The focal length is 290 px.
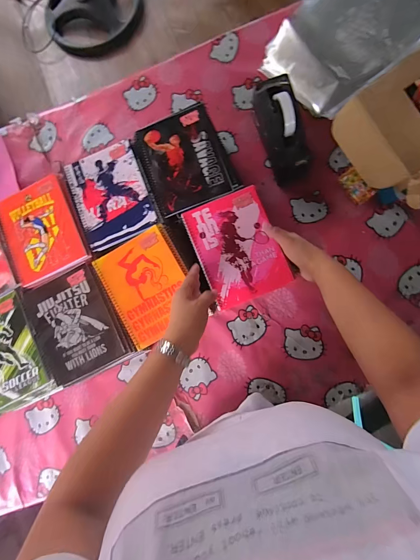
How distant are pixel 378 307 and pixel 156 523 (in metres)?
0.362

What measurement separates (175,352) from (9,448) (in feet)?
1.821

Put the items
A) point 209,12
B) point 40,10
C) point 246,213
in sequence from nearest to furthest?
point 246,213 < point 209,12 < point 40,10

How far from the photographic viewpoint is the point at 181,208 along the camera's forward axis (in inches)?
22.62

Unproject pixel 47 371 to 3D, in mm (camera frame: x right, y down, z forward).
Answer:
(-314, 177, 552)

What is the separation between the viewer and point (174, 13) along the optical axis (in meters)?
1.132

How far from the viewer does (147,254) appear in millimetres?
559

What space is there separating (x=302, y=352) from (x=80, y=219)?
1.787ft

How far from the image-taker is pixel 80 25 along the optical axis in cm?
112.6

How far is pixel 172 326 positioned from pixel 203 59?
0.695 m

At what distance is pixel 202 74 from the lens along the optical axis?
0.714 metres

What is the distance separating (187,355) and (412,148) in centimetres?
61.5

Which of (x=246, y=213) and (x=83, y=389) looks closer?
(x=246, y=213)

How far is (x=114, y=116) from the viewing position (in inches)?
28.92

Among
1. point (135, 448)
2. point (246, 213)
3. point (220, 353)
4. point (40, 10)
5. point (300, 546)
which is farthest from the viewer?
point (40, 10)

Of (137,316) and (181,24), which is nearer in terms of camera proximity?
(137,316)

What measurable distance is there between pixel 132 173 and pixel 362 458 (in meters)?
0.581

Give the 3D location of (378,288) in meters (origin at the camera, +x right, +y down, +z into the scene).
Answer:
(0.366, 0.019, 0.618)

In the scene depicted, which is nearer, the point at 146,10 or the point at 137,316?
the point at 137,316

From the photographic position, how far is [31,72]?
3.674 ft

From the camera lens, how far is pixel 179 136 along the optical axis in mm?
582

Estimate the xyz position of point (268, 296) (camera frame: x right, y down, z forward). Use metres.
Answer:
(0.133, 0.036, 0.641)

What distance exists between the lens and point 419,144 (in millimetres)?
580
